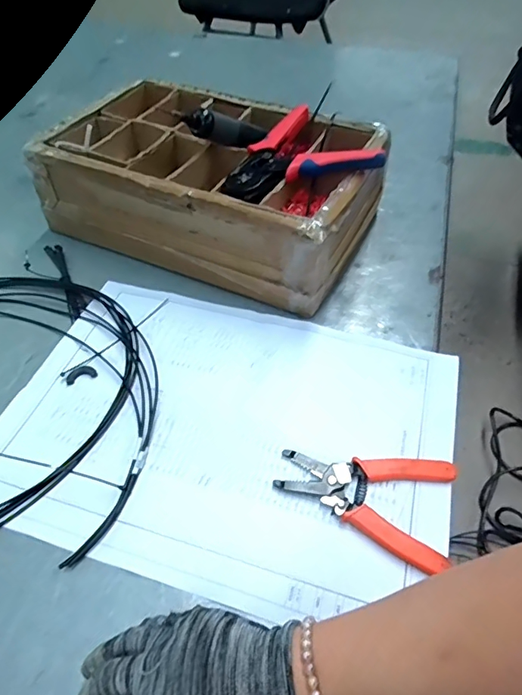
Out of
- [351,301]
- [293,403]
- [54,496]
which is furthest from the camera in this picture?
[351,301]

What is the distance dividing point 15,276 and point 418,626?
0.575 m

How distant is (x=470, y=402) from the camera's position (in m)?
1.087

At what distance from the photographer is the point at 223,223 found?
0.511 m

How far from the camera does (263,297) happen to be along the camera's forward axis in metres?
0.556

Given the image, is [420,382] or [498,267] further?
[498,267]

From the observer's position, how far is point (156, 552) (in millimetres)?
377

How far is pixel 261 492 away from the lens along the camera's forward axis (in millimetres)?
406

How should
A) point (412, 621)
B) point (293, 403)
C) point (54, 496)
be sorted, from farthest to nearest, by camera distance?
point (293, 403) > point (54, 496) > point (412, 621)

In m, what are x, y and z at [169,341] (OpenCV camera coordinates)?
(-0.102, -0.007, 0.525)

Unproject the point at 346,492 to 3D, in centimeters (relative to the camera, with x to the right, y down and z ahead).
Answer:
(7.3, 12.4, 40.4)

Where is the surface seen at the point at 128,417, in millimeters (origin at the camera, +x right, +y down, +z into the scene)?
(-128, 68, 459)

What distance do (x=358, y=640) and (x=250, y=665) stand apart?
65mm

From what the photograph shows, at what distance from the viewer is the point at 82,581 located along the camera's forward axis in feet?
1.203

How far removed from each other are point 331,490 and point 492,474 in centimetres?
64.5

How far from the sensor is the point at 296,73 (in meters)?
1.222

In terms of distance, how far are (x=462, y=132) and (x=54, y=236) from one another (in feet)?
6.214

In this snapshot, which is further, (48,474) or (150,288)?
(150,288)

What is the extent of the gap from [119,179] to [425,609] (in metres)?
0.508

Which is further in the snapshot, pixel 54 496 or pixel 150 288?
pixel 150 288

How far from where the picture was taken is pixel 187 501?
40.4cm

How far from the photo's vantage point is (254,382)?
48.3cm

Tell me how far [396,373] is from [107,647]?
35.2 centimetres
